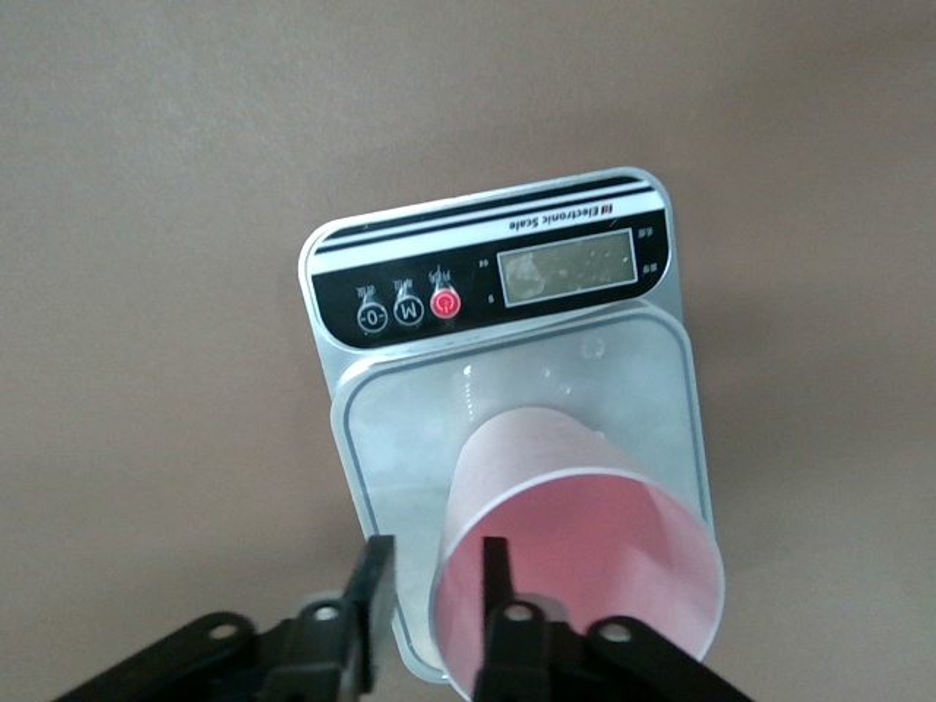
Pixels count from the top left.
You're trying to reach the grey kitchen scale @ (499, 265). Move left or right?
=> right
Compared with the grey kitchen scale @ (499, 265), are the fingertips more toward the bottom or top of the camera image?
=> bottom
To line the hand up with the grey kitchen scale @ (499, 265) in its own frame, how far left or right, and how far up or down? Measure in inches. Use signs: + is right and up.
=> (0.8, 3.7)
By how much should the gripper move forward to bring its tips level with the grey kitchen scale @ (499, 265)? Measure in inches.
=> 2.8
